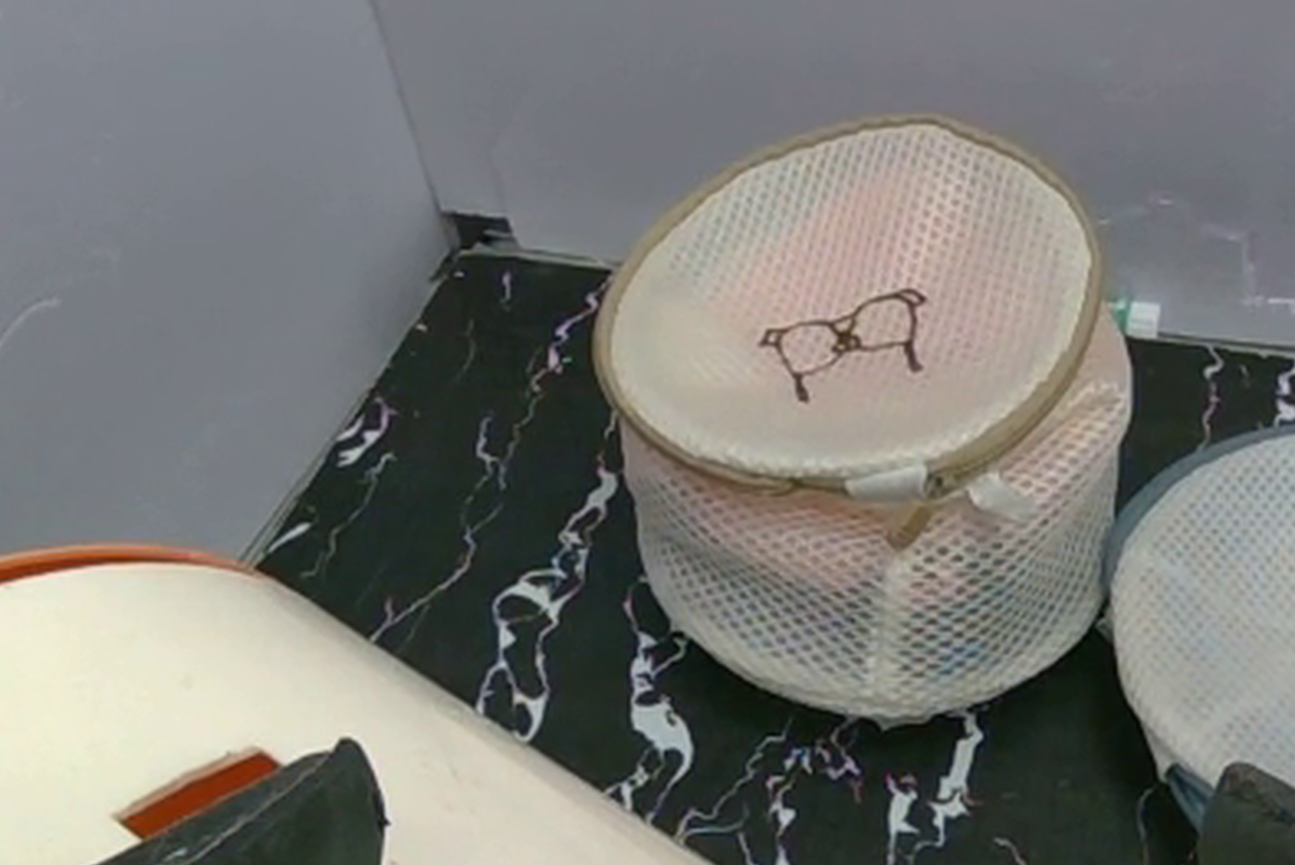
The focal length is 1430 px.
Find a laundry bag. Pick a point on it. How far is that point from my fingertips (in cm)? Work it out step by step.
Where the fingertips would meet: at (780, 799), depth ≈ 14.9 cm
Laundry bag: at (859, 343), depth ≈ 46.4 cm
Ahead = object depth − fingertip depth = 46.4 − 14.9 = 31.5 cm
Right of the fingertips ≈ 2.1 cm
Down from the fingertips ≈ -10.8 cm
Straight-line distance = √(ahead² + right² + down²) = √(31.5² + 2.1² + (-10.8)²) = 33.4 cm
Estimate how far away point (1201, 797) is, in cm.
41.7
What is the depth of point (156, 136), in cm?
49.4
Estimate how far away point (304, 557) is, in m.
0.540
